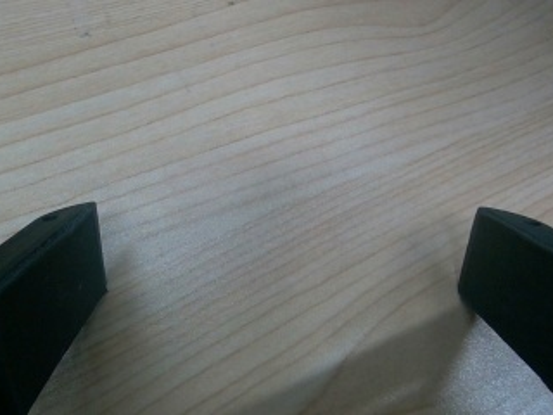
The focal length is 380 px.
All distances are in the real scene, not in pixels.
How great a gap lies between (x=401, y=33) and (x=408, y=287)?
0.094m

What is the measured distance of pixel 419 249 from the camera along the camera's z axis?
0.357 feet

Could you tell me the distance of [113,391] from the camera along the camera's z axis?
0.286ft

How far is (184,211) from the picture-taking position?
10.7 cm

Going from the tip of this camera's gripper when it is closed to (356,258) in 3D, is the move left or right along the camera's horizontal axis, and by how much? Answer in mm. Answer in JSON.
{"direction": "right", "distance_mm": 22}

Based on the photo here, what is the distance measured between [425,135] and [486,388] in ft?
0.240

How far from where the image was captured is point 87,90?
12.2 cm

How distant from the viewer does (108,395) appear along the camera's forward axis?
8.7cm

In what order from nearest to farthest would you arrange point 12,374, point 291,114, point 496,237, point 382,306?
point 12,374
point 496,237
point 382,306
point 291,114

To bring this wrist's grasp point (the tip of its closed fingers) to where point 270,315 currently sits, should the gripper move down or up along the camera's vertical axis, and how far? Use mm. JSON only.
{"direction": "down", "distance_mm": 21}

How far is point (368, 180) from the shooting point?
11.6 centimetres

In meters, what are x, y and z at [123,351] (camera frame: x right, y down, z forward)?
(-0.038, 0.036, 0.091)

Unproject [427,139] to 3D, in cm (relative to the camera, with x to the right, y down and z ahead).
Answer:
(4.8, -2.2, 12.4)

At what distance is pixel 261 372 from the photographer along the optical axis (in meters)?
0.092

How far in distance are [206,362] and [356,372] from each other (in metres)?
0.037

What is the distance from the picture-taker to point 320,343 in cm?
9.6

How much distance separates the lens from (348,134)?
0.122 meters

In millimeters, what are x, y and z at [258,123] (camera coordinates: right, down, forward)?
(-6, -27, 121)

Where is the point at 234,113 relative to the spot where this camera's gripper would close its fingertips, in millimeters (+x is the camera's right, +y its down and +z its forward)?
(-15, -38, 8)

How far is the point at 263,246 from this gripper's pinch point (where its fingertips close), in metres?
0.010

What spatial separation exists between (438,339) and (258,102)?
8.7 centimetres

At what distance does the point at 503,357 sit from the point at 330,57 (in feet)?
0.344

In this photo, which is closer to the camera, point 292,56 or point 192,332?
point 192,332

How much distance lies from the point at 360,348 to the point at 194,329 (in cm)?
4.2

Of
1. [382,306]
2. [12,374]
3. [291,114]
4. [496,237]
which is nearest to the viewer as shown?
[12,374]

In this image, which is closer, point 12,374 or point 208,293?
point 12,374

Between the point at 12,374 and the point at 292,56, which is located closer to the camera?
the point at 12,374
